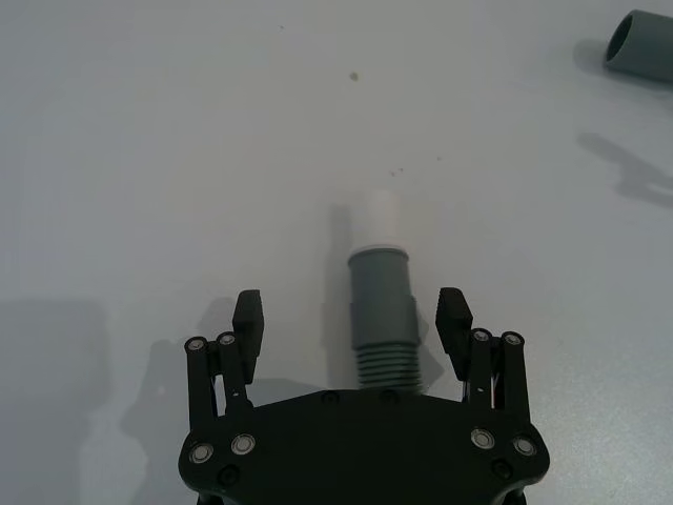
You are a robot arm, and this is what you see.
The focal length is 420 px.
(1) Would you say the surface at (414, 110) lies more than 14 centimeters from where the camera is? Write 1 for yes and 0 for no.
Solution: 1
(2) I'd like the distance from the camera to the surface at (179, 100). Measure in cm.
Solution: 24.3 centimeters.
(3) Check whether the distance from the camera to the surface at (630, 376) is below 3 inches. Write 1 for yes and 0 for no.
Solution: 0
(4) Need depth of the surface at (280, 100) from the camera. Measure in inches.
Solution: 9.6 inches.
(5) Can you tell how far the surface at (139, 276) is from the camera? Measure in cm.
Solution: 20.1 centimeters.
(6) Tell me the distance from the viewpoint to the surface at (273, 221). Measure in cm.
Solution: 21.5 centimeters.
